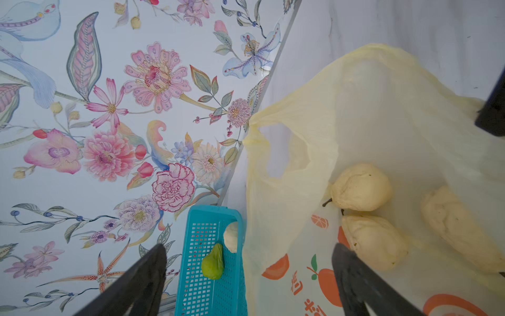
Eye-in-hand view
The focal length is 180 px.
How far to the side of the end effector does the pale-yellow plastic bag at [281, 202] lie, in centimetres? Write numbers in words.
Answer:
right three centimetres
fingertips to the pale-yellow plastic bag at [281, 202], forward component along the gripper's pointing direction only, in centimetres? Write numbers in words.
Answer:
seven centimetres
